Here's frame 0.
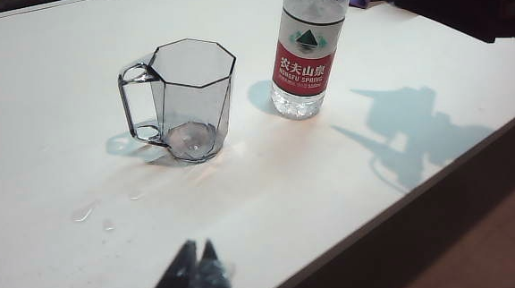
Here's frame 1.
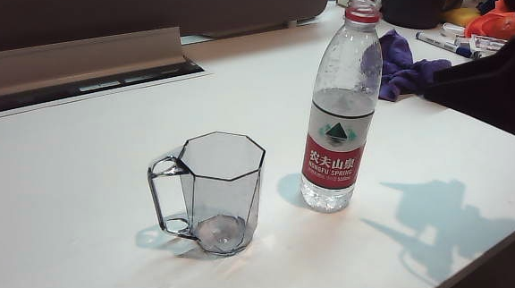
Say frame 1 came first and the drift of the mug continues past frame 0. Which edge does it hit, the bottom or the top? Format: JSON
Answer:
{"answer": "the top"}
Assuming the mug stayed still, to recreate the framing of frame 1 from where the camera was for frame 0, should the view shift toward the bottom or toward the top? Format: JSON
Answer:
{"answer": "toward the top"}
